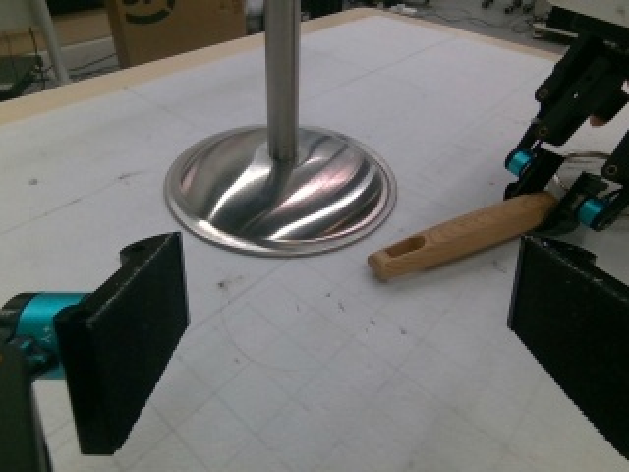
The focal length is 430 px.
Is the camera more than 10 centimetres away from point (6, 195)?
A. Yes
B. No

A

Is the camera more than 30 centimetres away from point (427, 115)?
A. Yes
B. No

A

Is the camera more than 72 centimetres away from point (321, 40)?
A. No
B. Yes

A

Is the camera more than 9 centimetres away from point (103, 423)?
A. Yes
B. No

B

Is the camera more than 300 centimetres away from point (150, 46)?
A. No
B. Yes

A

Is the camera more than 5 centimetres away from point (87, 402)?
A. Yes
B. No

A

